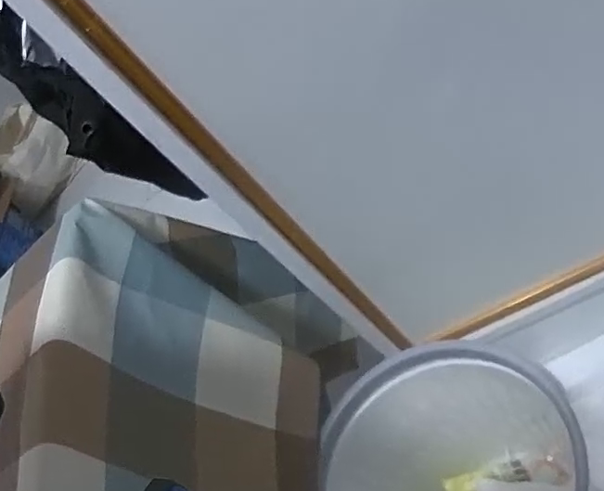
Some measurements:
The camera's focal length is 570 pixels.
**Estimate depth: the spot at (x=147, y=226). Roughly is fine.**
41 cm

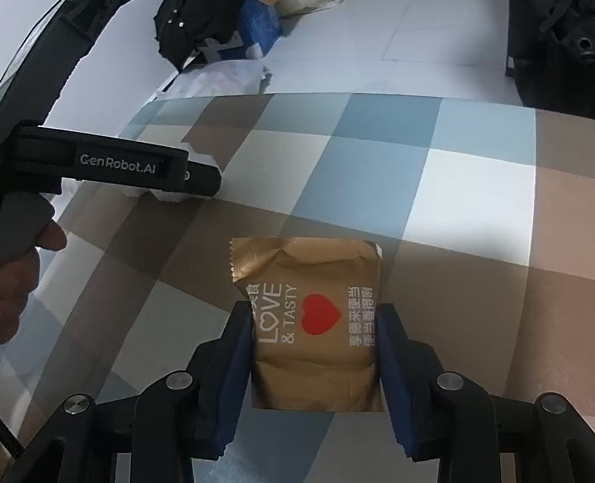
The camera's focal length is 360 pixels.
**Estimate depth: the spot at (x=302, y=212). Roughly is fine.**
19 cm

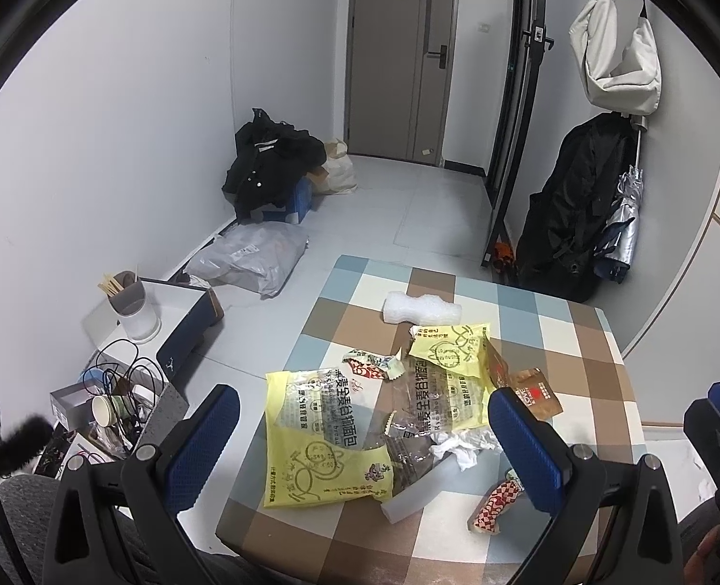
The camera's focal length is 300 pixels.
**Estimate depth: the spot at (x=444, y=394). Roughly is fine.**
23 cm

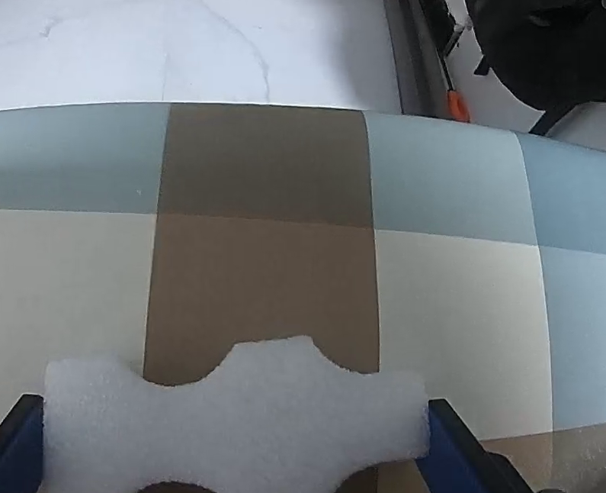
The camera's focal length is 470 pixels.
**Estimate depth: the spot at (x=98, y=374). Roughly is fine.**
10 cm

